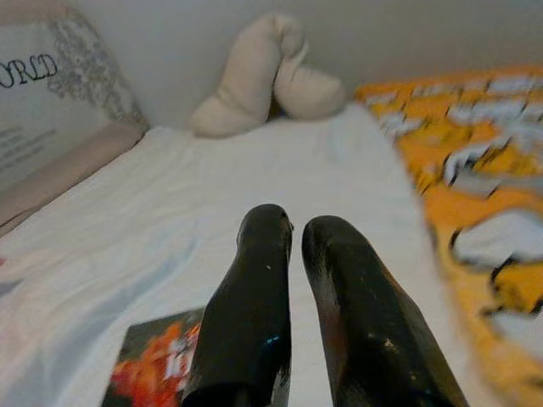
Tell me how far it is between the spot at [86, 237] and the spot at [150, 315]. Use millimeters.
Approximately 282 millimeters
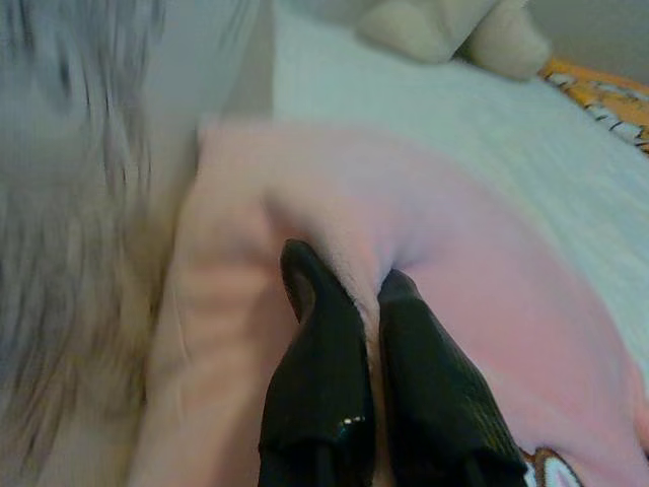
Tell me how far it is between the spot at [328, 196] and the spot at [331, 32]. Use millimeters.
Approximately 902 millimeters
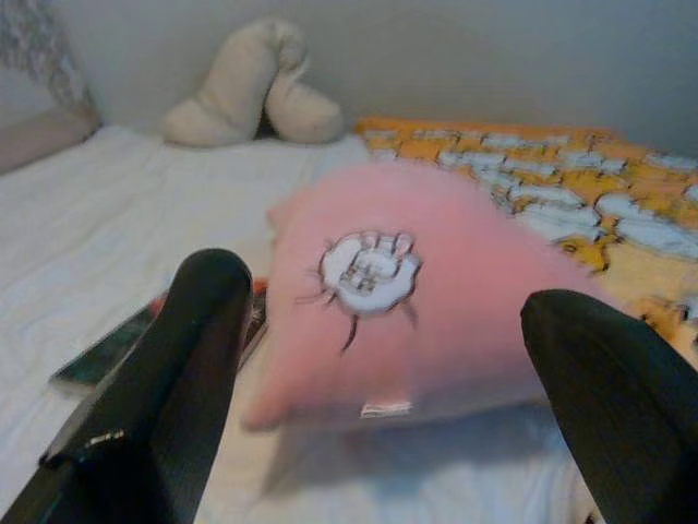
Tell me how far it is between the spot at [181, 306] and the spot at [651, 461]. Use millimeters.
Approximately 78 millimeters
